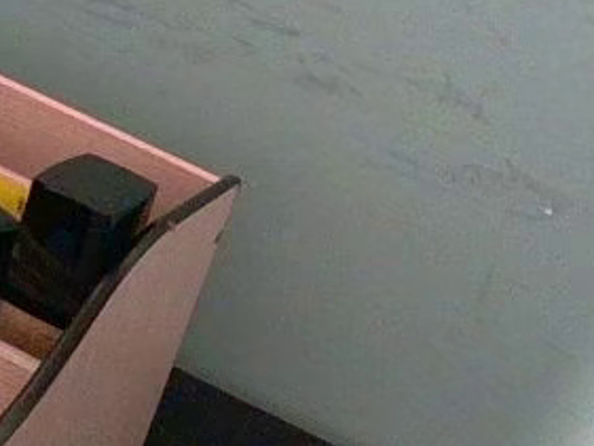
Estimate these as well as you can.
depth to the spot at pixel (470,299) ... 40.5 cm.
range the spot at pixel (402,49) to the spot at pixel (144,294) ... 18.5 cm.
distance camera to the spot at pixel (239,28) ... 39.9 cm.
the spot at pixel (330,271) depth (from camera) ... 41.9 cm.
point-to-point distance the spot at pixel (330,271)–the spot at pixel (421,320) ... 5.1 cm.
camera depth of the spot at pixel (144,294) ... 25.9 cm.
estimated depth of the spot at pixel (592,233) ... 38.4 cm.
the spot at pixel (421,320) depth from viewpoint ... 41.4 cm.
